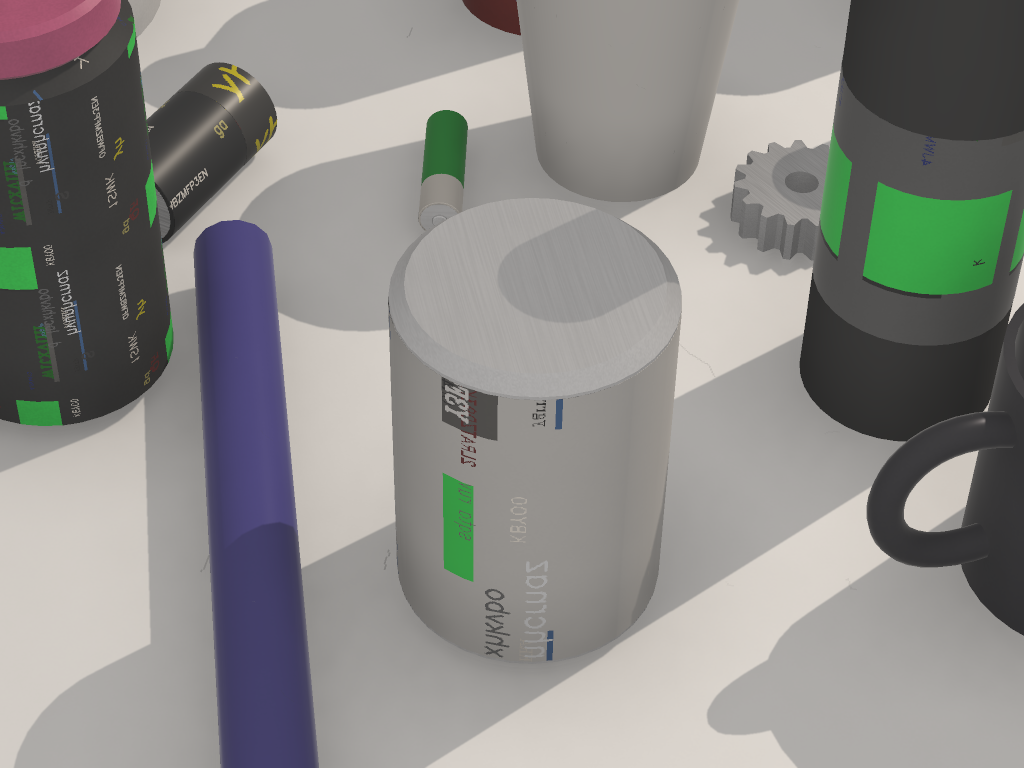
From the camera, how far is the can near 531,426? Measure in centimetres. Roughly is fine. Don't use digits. fifty-five centimetres
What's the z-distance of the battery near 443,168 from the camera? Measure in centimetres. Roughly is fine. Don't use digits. seventy-five centimetres
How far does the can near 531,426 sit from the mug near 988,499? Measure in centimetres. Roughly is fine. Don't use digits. fourteen centimetres
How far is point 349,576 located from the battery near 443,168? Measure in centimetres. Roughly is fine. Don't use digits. seventeen centimetres
